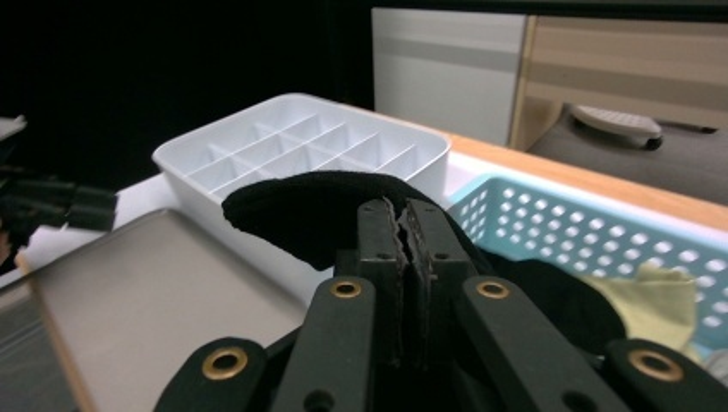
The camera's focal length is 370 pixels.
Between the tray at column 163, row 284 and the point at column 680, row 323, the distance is 456 millimeters.
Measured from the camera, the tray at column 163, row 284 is 384 millimeters away.
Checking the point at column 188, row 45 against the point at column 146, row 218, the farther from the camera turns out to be the point at column 188, row 45.
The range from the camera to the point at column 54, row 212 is 356 millimeters.
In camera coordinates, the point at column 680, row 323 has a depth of 276 millimeters.
